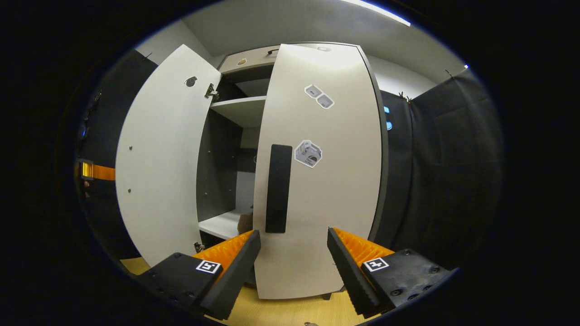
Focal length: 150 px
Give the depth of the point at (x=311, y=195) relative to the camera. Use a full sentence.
Measured from the camera, the point at (x=311, y=195) is 22.6 centimeters away.

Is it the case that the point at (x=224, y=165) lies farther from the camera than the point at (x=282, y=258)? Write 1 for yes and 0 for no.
1

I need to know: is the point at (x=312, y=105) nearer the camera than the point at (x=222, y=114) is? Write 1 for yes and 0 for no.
1

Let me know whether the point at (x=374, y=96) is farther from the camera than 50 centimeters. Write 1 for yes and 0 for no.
0

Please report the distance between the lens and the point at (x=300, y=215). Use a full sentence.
The camera depth at the point at (x=300, y=215) is 22.2 centimeters.

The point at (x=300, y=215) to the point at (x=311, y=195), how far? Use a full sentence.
The actual distance between the point at (x=300, y=215) and the point at (x=311, y=195) is close to 4.2 centimeters.

